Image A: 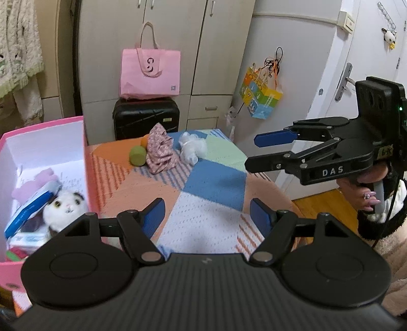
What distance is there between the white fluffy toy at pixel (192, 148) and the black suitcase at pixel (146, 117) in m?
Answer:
0.588 meters.
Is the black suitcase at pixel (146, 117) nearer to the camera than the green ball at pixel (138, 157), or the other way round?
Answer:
The green ball.
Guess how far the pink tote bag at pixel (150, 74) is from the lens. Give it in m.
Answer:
0.868 meters.
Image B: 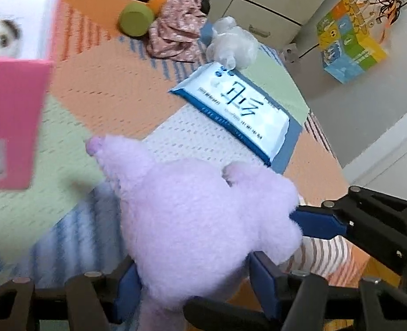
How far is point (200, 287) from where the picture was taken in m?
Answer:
0.128 meters.
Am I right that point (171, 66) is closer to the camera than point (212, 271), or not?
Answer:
Nope.
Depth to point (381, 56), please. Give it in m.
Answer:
0.846 meters.
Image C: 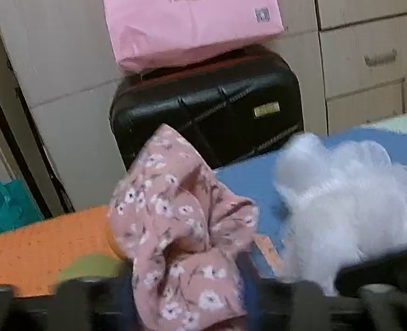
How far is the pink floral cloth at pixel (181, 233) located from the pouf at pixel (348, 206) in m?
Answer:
0.066 meters.
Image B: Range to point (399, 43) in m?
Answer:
0.817 meters.
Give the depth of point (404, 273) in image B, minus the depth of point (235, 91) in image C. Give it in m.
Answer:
-0.574 meters.
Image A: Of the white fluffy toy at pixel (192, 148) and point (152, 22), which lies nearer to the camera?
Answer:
The white fluffy toy at pixel (192, 148).
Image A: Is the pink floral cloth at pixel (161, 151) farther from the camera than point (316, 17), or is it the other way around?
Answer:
Point (316, 17).
